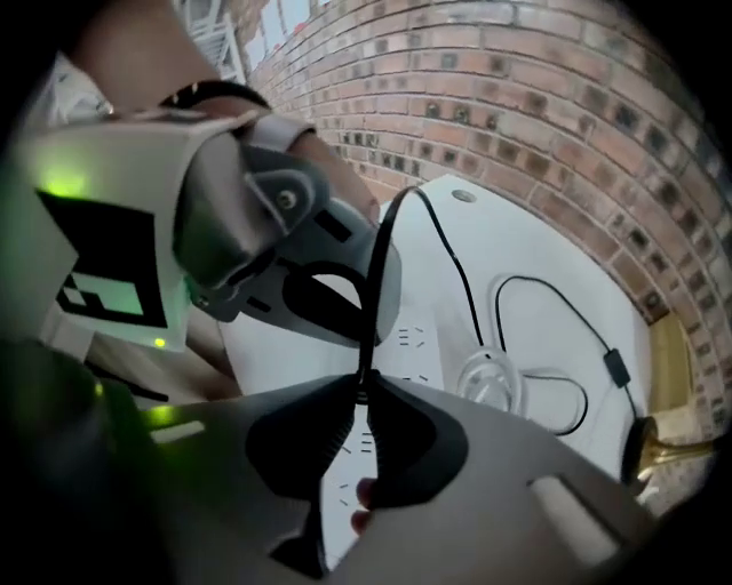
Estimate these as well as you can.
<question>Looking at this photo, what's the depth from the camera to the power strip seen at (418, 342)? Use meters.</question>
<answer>0.152 m</answer>
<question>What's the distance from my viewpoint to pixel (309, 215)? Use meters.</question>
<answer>0.072 m</answer>
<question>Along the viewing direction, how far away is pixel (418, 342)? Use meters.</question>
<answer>0.152 m</answer>
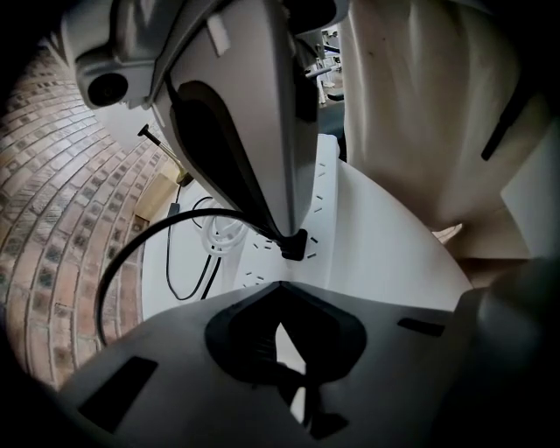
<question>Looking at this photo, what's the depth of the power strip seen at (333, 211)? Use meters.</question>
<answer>0.121 m</answer>
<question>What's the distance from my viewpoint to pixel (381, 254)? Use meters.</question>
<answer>0.107 m</answer>
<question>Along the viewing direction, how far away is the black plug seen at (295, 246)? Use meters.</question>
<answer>0.107 m</answer>
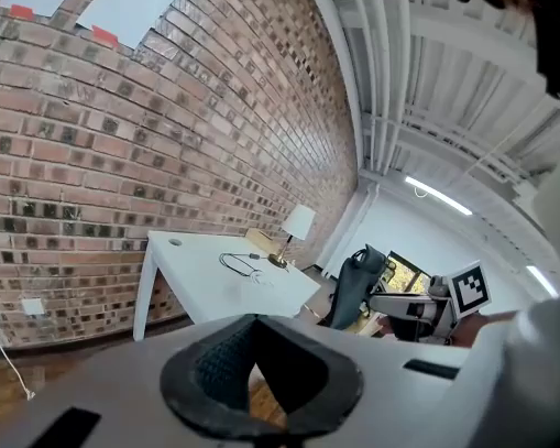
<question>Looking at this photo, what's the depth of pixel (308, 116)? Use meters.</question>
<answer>1.114 m</answer>
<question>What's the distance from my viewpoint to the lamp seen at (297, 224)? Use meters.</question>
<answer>0.929 m</answer>
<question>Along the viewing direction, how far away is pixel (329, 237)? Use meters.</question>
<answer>4.122 m</answer>
